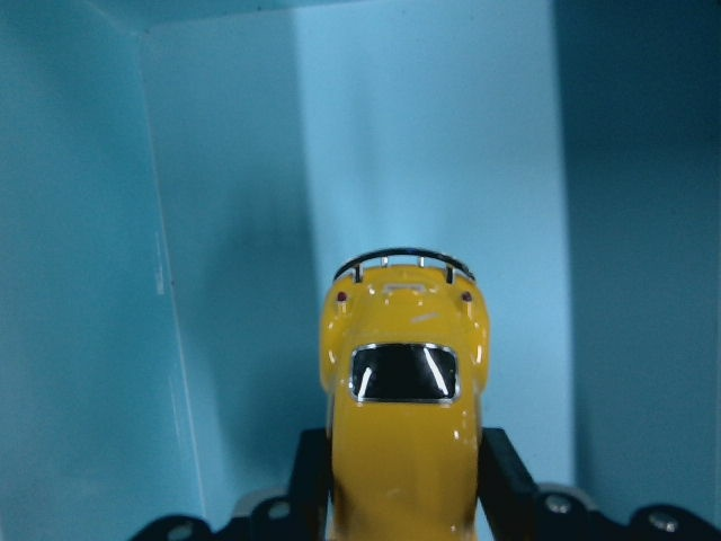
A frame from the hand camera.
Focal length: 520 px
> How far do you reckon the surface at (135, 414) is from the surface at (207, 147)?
My estimate is 10 cm.
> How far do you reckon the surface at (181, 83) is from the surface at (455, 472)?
My estimate is 17 cm.
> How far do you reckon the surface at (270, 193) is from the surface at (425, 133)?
My estimate is 6 cm.
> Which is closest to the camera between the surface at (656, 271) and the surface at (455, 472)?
The surface at (455, 472), I think.
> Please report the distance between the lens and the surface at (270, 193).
About 21 cm.
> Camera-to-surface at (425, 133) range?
It's about 20 cm away.
